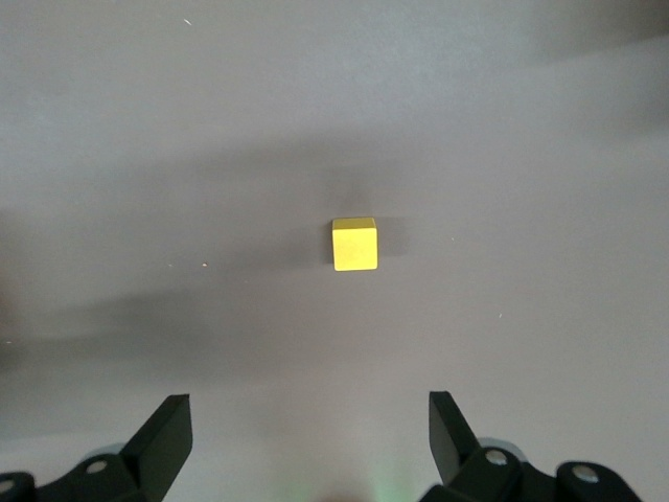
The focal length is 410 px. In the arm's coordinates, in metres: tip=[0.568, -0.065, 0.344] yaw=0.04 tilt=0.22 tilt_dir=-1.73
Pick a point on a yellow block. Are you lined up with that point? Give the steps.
Yellow block: pixel (353, 234)
Going straight down, the gripper lands at: (337, 210)
Error right in the image ≈ 0.020 m
Error up in the image ≈ -0.017 m
Image right, in the arm's axes = (cos(yaw), sin(yaw)) = (cos(0.04), sin(0.04)) = (0.999, 0.040)
Image up, in the arm's axes = (-sin(yaw), cos(yaw)) = (-0.040, 0.999)
Move = error right × image right + error up × image up = 0.020 × (0.999, 0.040) + (-0.017) × (-0.040, 0.999) = (0.021, -0.016) m
New position = tip + move = (0.568, -0.065) + (0.021, -0.016) = (0.589, -0.081) m
Distance to move = √(0.021² + (-0.016)²) = 0.026 m
Lined up (within 0.02 m)? 0.026 ≥ 0.02, so no
